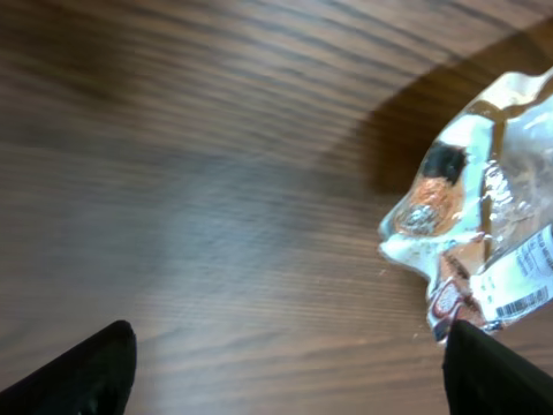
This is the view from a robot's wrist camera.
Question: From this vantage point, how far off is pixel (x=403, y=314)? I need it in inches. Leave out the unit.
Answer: 7.8

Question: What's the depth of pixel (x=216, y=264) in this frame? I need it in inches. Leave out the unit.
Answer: 6.3

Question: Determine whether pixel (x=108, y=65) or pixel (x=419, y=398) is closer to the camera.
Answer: pixel (x=108, y=65)

